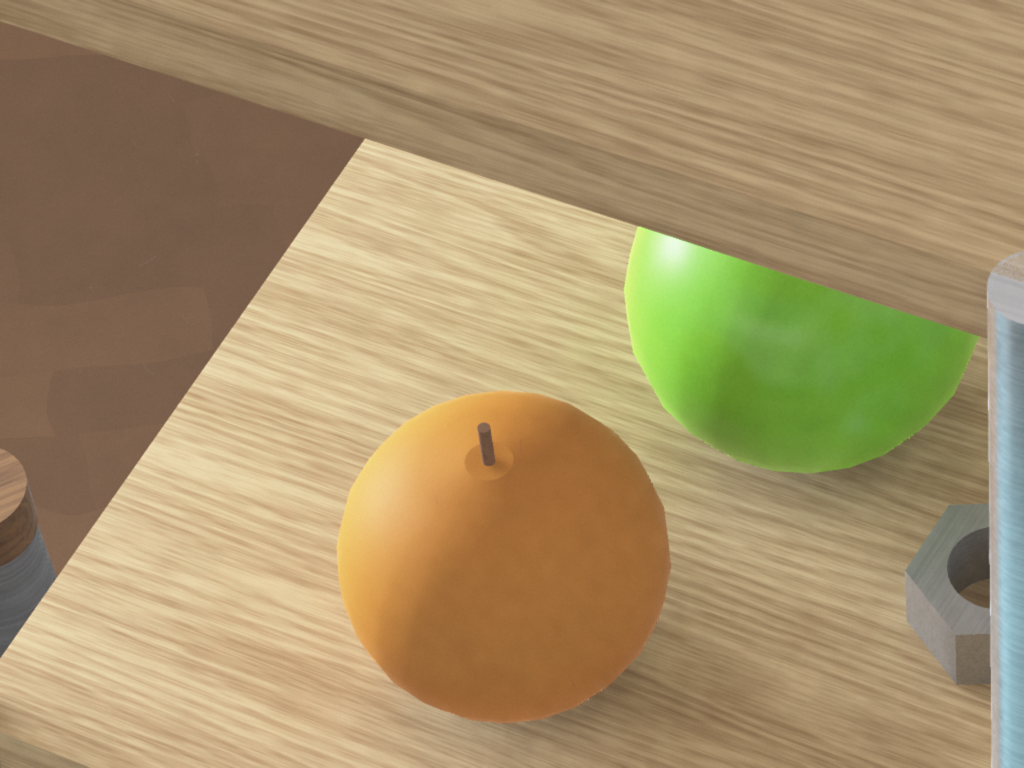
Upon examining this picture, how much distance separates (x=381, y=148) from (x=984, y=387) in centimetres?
15.1

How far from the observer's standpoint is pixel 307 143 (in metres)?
2.903

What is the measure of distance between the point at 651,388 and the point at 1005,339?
0.305 meters

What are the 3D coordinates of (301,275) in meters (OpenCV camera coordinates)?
(-0.046, -0.024, 0.919)

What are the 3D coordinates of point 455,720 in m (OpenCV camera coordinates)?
(-0.011, 0.067, 0.840)

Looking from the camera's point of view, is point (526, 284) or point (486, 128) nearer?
point (486, 128)

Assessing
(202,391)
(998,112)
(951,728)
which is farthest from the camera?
(202,391)

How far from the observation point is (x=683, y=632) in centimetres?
84.8

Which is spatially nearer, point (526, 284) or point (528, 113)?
point (528, 113)

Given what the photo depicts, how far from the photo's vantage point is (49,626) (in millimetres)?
864

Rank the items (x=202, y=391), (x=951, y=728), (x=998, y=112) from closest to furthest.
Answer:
(x=998, y=112)
(x=951, y=728)
(x=202, y=391)

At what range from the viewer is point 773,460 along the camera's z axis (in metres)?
0.846

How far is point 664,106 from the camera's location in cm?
61.5

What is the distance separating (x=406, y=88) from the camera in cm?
62.2

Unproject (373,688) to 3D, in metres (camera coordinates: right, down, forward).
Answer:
(-0.028, 0.061, 0.847)

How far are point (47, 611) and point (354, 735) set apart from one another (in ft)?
0.240

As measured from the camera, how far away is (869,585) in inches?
33.52

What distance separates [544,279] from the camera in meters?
0.912

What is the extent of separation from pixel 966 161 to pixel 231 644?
29.4 cm

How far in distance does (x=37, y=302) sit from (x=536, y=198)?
1933mm

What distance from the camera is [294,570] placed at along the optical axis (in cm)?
86.8

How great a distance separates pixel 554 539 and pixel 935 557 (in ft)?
0.276
